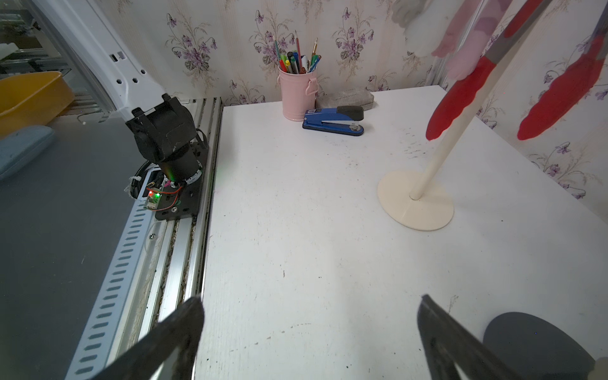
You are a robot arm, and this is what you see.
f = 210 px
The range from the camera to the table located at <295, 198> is 0.41 m.
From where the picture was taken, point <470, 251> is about 0.35 m away.
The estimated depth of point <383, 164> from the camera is 0.48 m.
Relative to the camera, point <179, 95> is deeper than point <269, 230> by 0.26 m.
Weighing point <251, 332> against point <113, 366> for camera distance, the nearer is point <113, 366>.
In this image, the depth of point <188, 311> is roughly 0.09 m.
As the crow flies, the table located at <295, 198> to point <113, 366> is 0.36 m.
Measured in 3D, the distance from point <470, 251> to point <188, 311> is 0.41 m.
